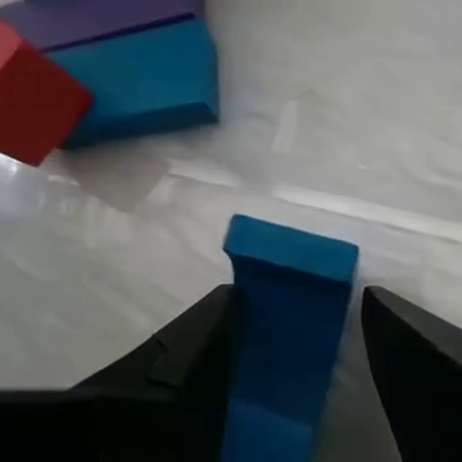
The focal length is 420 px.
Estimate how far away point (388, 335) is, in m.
0.10
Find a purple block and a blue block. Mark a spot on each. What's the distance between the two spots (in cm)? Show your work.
Purple block: pixel (57, 23), depth ≈ 14.3 cm
Blue block: pixel (148, 72), depth ≈ 13.0 cm
Gap across the image ≈ 4.1 cm
Depth gap = 14.3 − 13.0 = 1.3 cm
Straight-line distance = √(gap across the image² + depth gap²) = √(4.1² + 1.3²) = 4.3 cm
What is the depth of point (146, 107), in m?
0.13
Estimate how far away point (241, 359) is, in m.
0.11
